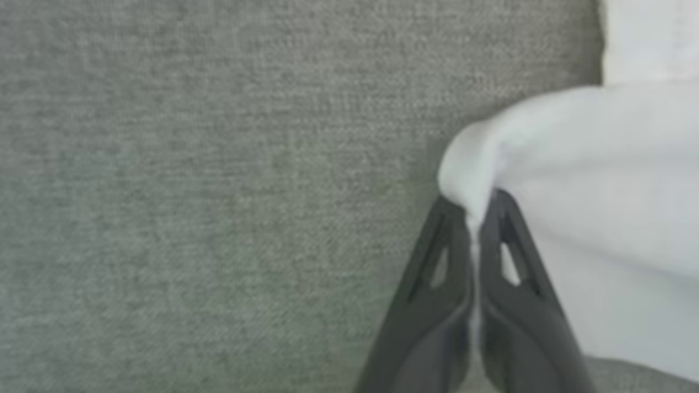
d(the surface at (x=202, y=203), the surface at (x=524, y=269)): 2 inches
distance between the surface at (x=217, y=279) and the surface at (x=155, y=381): 1 inch
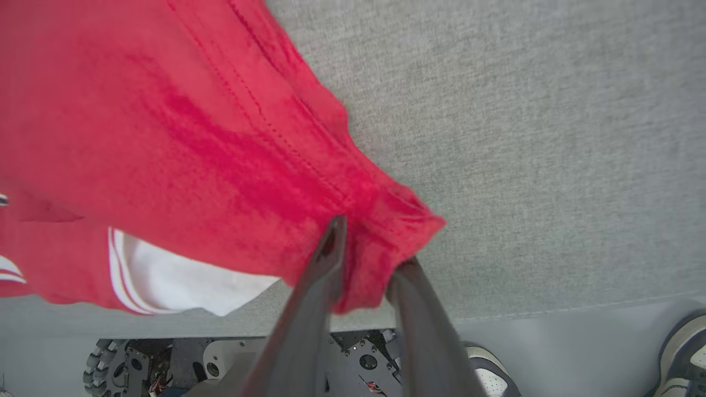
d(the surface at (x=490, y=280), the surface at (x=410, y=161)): 3 inches
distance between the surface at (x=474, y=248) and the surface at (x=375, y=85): 3 inches
